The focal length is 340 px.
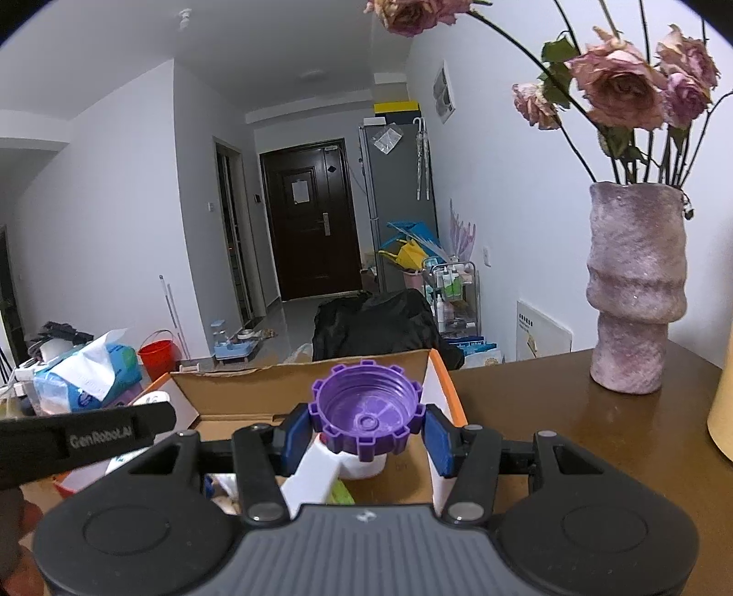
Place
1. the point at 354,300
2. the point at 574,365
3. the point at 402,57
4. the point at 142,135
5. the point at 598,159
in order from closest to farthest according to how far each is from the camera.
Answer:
1. the point at 574,365
2. the point at 598,159
3. the point at 354,300
4. the point at 142,135
5. the point at 402,57

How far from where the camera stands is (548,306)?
1.047 m

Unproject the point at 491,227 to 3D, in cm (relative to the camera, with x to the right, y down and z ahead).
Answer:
(58.5, -49.2, 149.9)

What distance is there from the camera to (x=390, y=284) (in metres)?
2.891

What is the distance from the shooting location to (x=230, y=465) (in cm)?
8.8

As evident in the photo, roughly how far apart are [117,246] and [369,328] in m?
2.378

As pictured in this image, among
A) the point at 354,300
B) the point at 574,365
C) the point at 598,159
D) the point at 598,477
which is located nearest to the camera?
the point at 598,477

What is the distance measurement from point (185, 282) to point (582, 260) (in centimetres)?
257.9

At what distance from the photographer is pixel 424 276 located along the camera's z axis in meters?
2.031

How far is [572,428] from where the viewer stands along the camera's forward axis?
0.946ft

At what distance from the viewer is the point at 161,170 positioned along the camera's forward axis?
6.888 ft

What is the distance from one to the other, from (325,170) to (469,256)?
3.020m

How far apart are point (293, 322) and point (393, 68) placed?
292.2 centimetres

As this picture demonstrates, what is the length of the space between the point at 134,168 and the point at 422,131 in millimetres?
2418

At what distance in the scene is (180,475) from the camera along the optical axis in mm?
65

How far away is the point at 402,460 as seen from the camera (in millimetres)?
294

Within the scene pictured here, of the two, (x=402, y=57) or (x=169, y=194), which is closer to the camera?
(x=169, y=194)

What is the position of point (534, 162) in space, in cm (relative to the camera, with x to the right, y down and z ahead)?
(55.8, -56.4, 94.3)

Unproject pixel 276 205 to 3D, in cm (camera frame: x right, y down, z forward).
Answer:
(-124.7, -169.6, 428.6)

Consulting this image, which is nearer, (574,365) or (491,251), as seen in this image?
(574,365)

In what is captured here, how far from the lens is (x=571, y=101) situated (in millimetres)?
212

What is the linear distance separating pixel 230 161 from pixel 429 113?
245.5 cm
